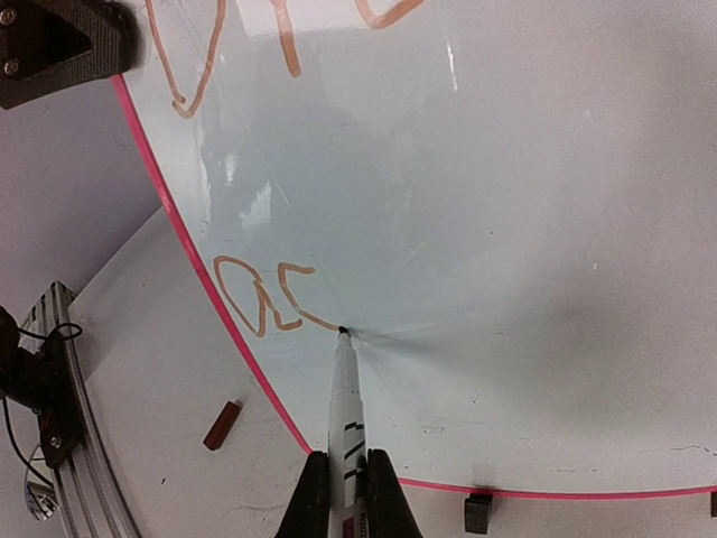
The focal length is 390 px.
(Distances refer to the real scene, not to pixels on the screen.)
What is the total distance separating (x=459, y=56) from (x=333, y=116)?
0.036 m

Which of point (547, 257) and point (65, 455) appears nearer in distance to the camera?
point (547, 257)

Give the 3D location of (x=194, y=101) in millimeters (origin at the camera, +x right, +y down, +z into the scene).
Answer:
(-49, -53, 105)

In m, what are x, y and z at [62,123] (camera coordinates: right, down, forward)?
(-0.395, -0.201, 0.399)

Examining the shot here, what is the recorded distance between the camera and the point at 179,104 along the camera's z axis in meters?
0.108

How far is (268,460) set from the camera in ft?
0.839

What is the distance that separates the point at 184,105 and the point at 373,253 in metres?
0.077

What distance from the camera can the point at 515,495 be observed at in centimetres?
17.7

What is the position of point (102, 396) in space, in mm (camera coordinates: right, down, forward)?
(-275, 138, 351)

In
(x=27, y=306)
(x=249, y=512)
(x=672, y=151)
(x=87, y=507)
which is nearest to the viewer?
(x=672, y=151)

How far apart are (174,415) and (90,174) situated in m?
0.379

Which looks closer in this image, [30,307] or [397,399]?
[397,399]

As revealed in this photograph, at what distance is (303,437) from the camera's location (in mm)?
209

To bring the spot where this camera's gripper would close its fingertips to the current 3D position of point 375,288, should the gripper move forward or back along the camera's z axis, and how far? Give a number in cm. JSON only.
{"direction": "forward", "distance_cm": 3.1}

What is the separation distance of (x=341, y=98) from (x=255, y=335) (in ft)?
0.354

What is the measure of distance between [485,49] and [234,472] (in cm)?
29.8

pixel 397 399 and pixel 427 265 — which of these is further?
pixel 397 399

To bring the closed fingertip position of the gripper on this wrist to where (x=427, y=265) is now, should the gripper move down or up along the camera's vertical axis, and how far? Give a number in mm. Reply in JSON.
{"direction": "up", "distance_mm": 53}

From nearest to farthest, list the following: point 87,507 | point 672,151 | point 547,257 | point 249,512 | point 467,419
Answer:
point 672,151, point 547,257, point 467,419, point 249,512, point 87,507

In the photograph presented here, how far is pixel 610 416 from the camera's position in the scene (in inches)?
4.81

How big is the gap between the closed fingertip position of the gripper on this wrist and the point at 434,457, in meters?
0.101

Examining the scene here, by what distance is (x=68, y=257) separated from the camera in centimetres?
48.8

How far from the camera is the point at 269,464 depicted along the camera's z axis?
254mm

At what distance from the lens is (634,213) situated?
0.082 meters

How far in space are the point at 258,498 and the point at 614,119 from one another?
29.1 cm

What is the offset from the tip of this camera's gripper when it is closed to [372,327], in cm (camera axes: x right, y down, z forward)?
(0.5, -3.1, 4.2)

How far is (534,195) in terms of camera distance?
90 mm
